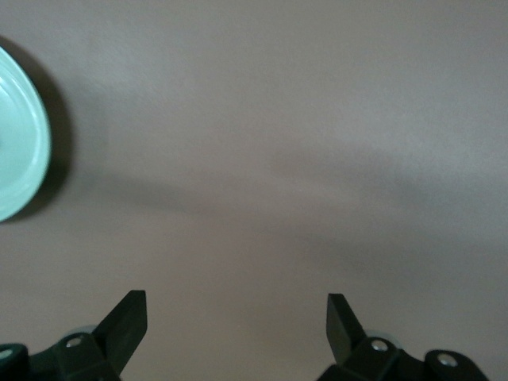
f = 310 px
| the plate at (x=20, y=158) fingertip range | 29.2 cm |
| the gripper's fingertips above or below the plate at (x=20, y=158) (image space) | below |
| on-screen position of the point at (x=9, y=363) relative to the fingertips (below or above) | below |
